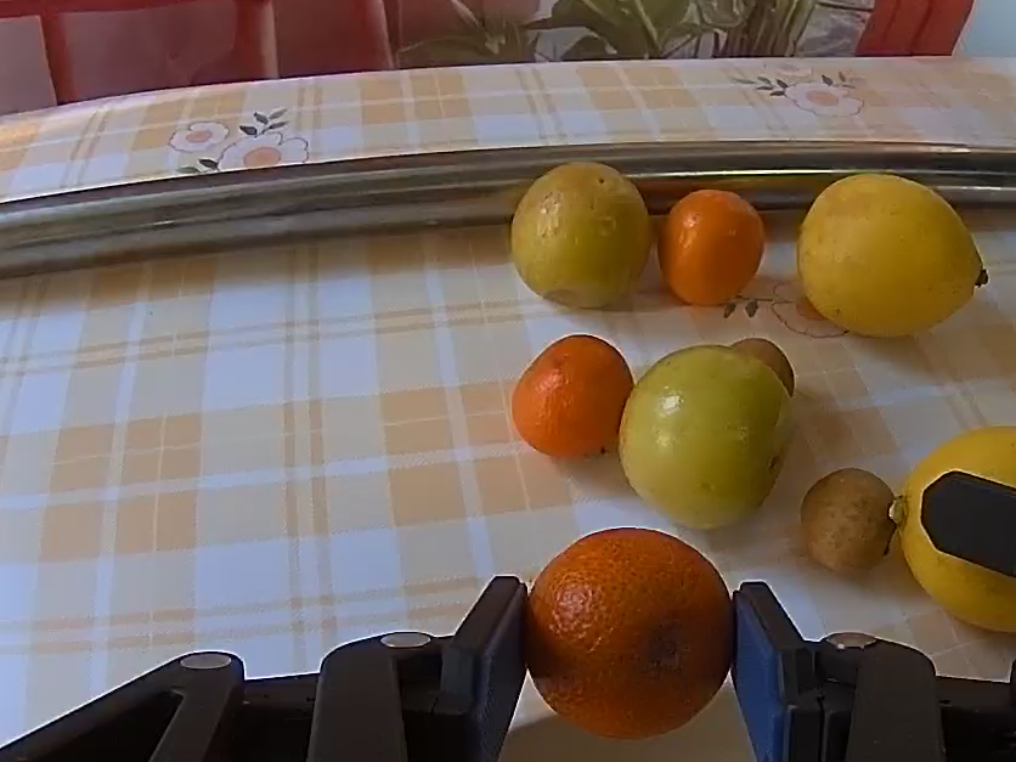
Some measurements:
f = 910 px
Operator: How wide does the green-yellow fruit measure? (in centimetres) Use a full sentence.
Robot: A gripper closing on the green-yellow fruit needs an opening of about 5.0 cm.
Operator: How far back from the lens is the green-yellow fruit? (in centimetres) Use a full sentence.
Robot: By my estimate, the green-yellow fruit is 25.1 cm from the camera.
Operator: The orange and the metal pole: which is further from the camera? Use a full sentence.
Robot: Of the two, the orange and the metal pole, the farther is the metal pole.
Operator: What's the camera depth reading for the checked tablecloth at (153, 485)? (in centimetres) Use a full sentence.
Robot: From the viewpoint of this photo, the checked tablecloth is 26.0 cm away.
